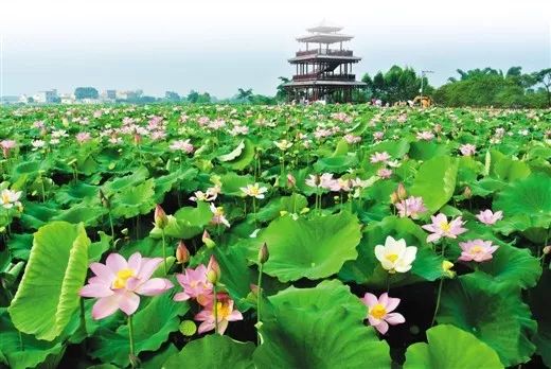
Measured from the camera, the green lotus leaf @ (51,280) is 3.15 metres away.
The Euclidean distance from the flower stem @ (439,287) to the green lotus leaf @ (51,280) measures 1.47 metres.
